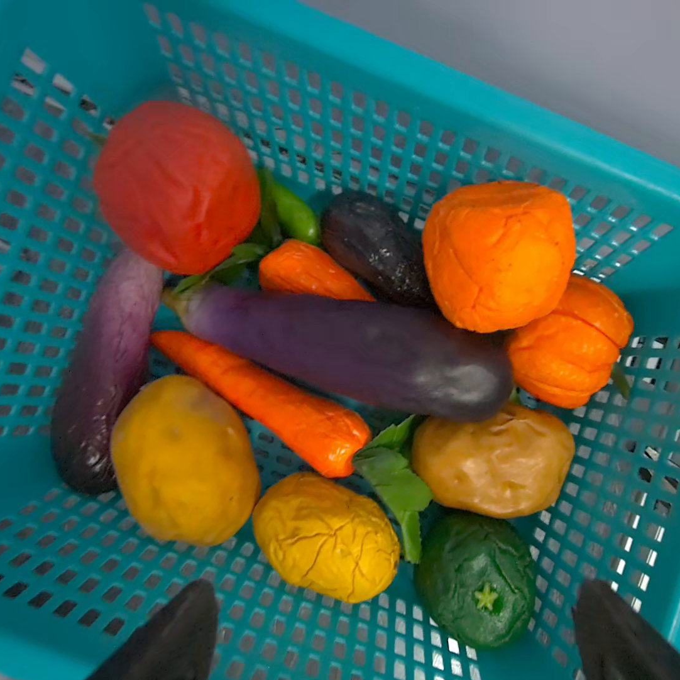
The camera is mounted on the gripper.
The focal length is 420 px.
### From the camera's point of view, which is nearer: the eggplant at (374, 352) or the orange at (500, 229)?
the orange

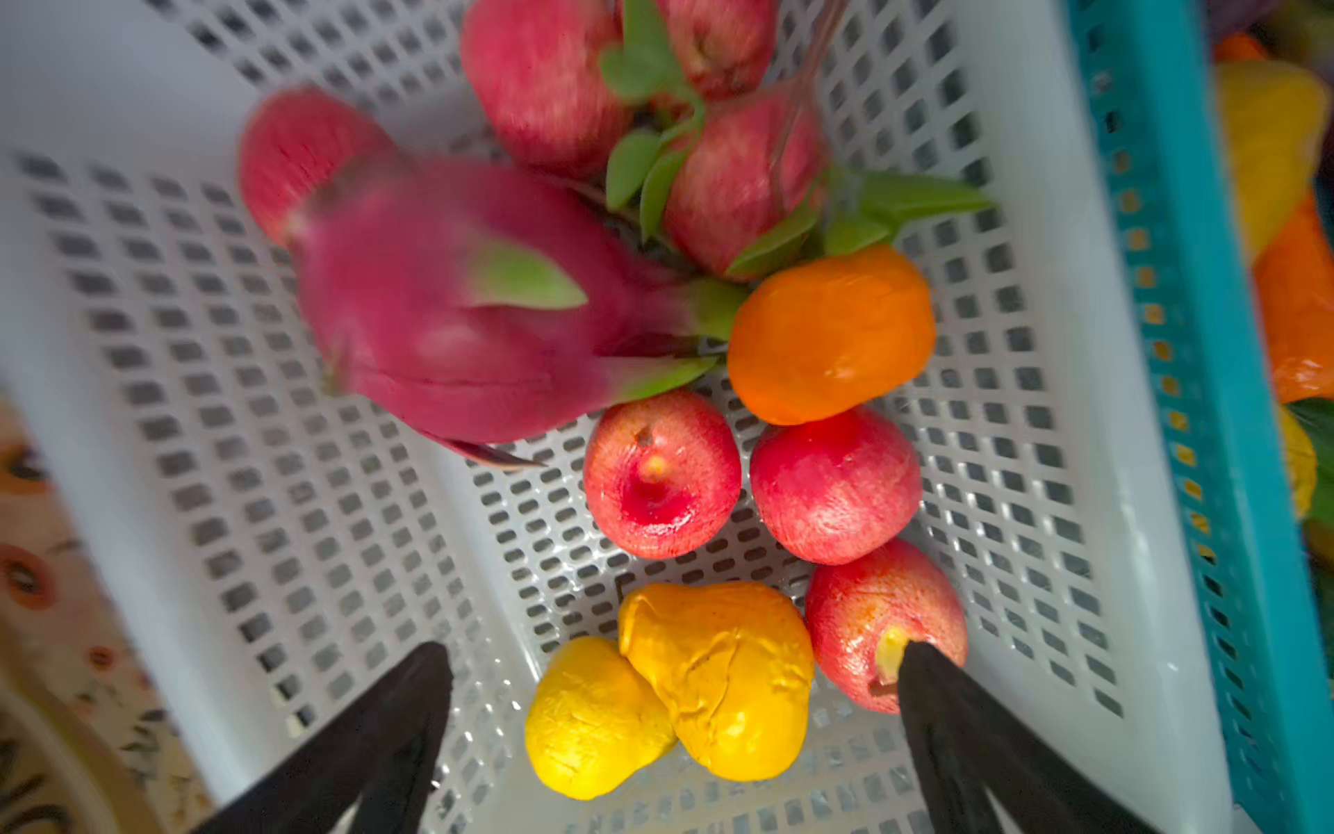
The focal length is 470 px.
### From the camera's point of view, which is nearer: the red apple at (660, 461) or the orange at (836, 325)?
the orange

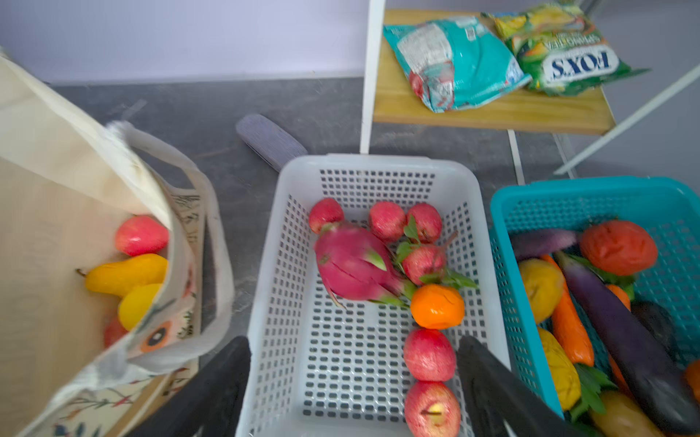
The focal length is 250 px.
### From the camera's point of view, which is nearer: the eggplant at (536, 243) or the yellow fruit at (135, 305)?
the yellow fruit

